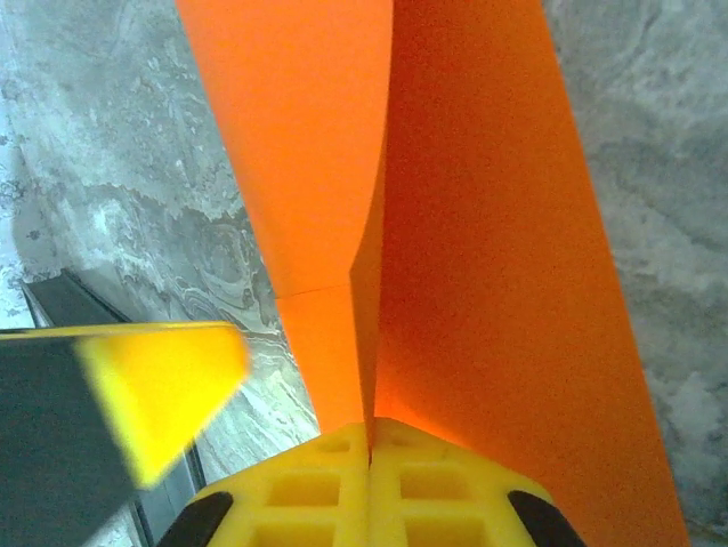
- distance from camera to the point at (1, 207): 20.9 in
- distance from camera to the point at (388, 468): 2.7 in
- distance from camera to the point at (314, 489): 2.8 in
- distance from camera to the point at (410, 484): 2.8 in
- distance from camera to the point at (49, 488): 3.5 in
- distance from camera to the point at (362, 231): 3.9 in
